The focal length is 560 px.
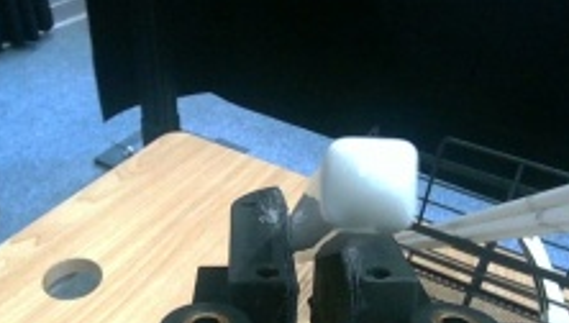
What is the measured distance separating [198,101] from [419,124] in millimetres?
938

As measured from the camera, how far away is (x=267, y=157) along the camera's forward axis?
1.77 metres

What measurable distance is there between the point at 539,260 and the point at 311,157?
4.651ft

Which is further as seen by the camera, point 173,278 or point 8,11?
point 8,11

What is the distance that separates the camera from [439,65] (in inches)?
50.44

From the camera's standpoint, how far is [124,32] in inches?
58.89

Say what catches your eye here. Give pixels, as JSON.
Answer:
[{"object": "white block", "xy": [367, 183]}]

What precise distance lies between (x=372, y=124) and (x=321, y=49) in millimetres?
226

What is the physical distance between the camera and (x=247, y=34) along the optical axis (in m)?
1.54

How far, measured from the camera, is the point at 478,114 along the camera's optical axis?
1284 mm

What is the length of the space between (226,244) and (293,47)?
103.7cm

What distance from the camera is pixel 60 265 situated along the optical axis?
469mm

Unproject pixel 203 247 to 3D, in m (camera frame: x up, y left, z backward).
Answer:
(-0.079, 0.074, -0.502)

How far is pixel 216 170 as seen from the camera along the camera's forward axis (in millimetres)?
605

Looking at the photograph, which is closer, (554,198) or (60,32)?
(554,198)

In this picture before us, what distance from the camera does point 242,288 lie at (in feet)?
0.26

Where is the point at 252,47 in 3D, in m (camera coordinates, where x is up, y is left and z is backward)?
(0.305, 0.090, -1.548)

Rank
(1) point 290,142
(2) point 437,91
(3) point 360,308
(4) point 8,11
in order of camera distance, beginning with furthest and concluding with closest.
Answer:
(4) point 8,11, (1) point 290,142, (2) point 437,91, (3) point 360,308
